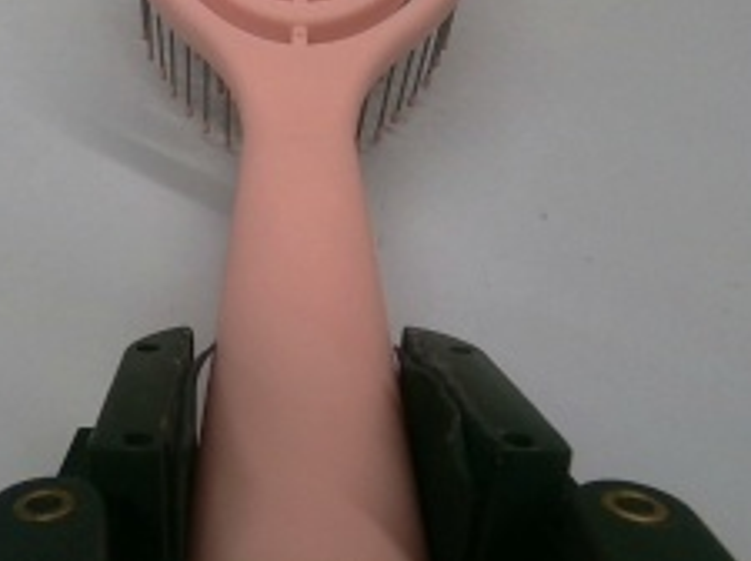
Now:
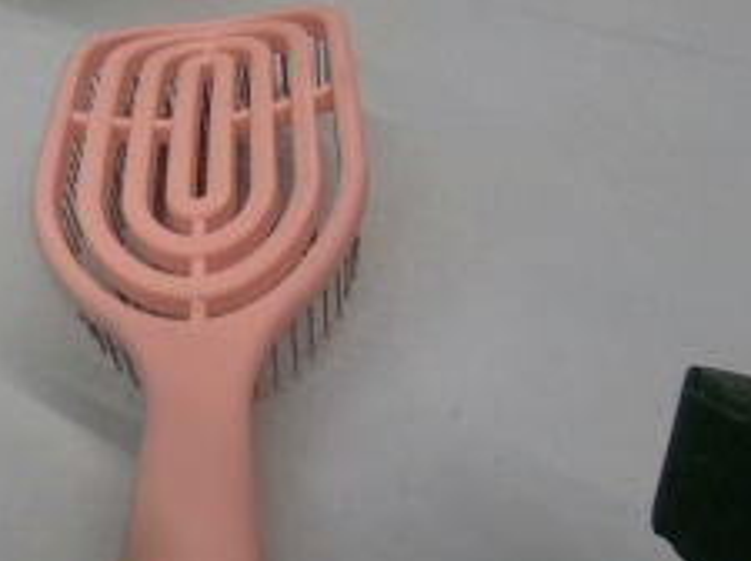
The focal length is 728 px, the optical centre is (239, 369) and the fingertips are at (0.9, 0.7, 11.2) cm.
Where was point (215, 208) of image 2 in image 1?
out of view
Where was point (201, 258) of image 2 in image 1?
out of view
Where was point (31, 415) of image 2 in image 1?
[96, 166]
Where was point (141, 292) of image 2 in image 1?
[242, 11]
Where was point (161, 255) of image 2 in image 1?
out of view
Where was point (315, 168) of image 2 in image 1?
out of view
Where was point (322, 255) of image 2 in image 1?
[427, 3]
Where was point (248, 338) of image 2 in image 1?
[354, 66]
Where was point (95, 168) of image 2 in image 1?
out of view
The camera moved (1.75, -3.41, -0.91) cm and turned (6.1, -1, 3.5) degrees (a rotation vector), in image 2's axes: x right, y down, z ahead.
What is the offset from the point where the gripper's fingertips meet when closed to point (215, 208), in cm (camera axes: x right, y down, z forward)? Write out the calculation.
Same point in image 1: out of view, so can't triangulate
Depth by eye ≈ 15.3 cm
Right of the camera = (x − centre x) × depth / focal length = (215 − 239) × 15.3 / 728 = -0.5 cm
Down from the camera = (y − centre y) × depth / focal length = (208 − 369) × 15.3 / 728 = -3.4 cm
Offset = (right, down, depth) − fingertips = (-0.5, -3.4, 15.3) − (0.9, 0.7, 11.2) = (-1.4, -4.1, 4.1) cm
If I closed now, would that point be between the fingertips? no
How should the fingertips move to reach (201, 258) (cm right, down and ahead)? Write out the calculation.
Same point in image 1: out of view, so can't triangulate
Depth by eye ≈ 14.8 cm
Right of the camera = (x − centre x) × depth / focal length = (201 − 239) × 14.8 / 728 = -0.8 cm
Down from the camera = (y − centre y) × depth / focal length = (258 − 369) × 14.8 / 728 = -2.3 cm
Offset = (right, down, depth) − fingertips = (-0.8, -2.3, 14.8) − (0.9, 0.7, 11.2) = (-1.7, -3.0, 3.6) cm
If I closed now, would that point be between the fingertips? no
